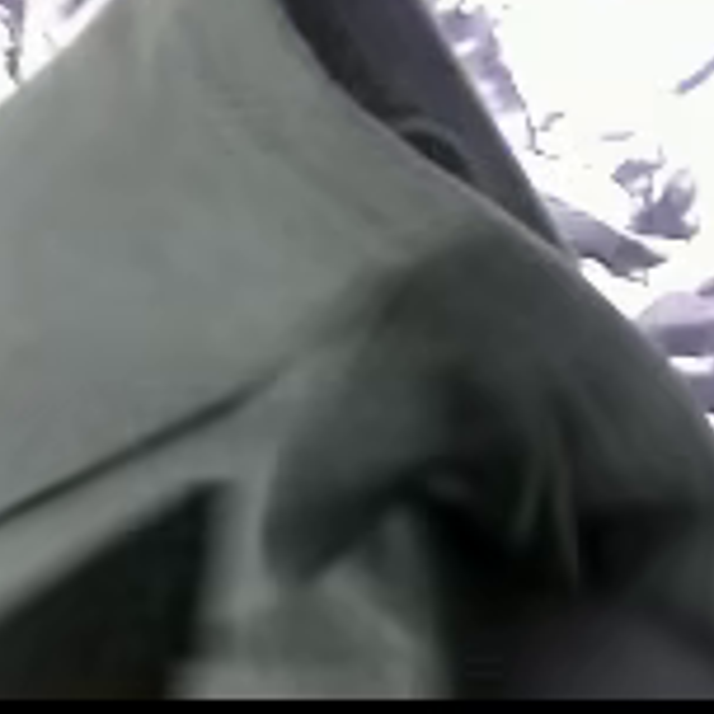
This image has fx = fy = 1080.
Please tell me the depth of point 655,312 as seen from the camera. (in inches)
Its depth is about 7.0 in.
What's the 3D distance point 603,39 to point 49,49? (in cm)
My estimate is 11.1 cm.
